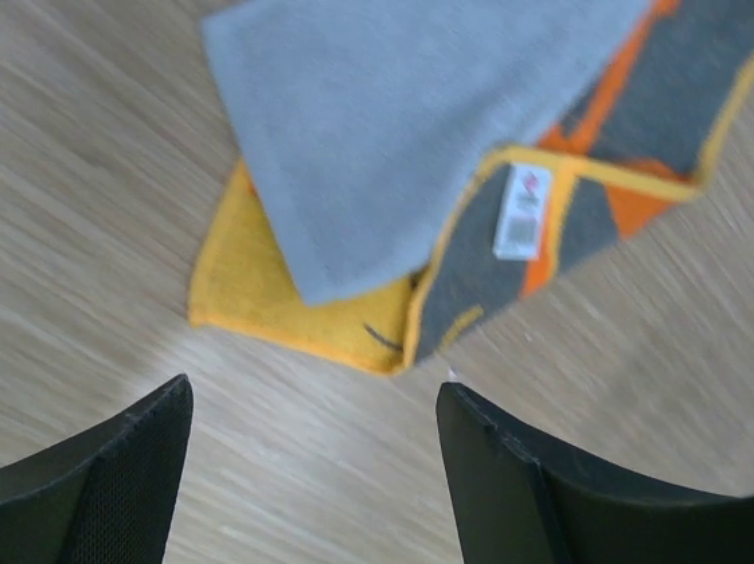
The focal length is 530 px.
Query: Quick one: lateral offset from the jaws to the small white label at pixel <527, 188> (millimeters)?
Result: 107 millimeters to the right
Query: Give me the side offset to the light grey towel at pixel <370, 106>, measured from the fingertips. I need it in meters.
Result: 0.023 meters to the right
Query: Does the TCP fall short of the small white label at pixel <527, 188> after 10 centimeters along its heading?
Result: yep
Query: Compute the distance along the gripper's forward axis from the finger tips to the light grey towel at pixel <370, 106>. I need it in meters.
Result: about 0.148 meters
